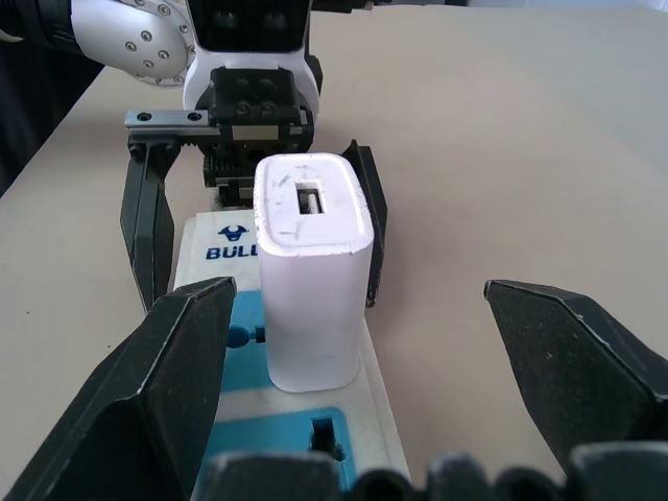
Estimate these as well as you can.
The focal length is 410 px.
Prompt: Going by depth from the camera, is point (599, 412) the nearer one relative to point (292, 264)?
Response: yes

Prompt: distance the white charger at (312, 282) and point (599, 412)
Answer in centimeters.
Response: 5.6 cm

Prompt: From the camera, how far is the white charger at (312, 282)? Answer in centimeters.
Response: 9.0 cm

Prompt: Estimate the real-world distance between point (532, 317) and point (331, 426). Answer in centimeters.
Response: 5.5 cm

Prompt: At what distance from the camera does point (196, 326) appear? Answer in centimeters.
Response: 7.5 cm

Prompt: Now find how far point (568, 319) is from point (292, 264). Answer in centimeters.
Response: 5.3 cm

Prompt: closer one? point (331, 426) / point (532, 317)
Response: point (532, 317)

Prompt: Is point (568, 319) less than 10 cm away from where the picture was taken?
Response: yes

